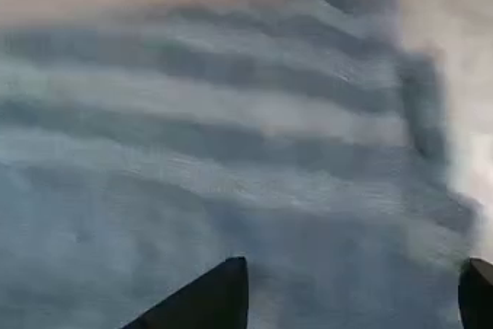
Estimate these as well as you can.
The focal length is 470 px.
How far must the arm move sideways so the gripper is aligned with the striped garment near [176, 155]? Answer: 50 millimetres to the left, roughly.
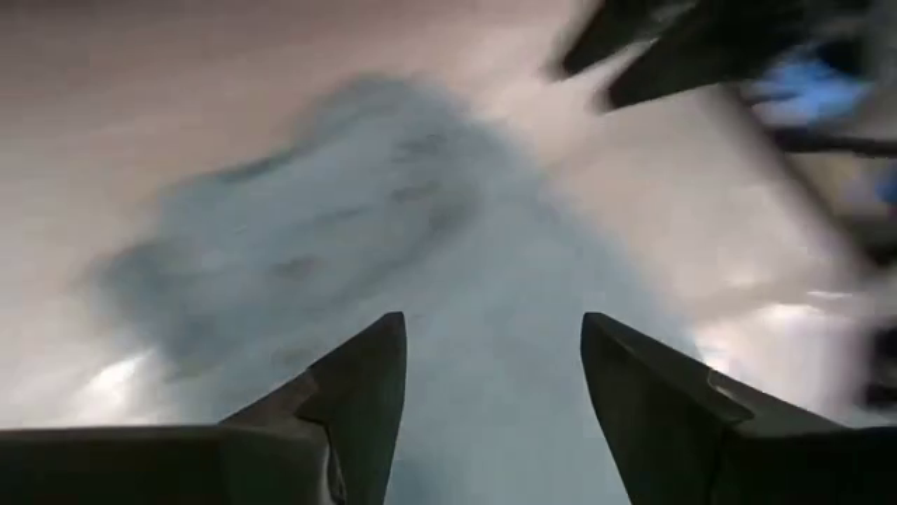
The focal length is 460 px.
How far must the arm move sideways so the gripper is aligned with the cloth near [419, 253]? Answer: 33 millimetres to the left, roughly.
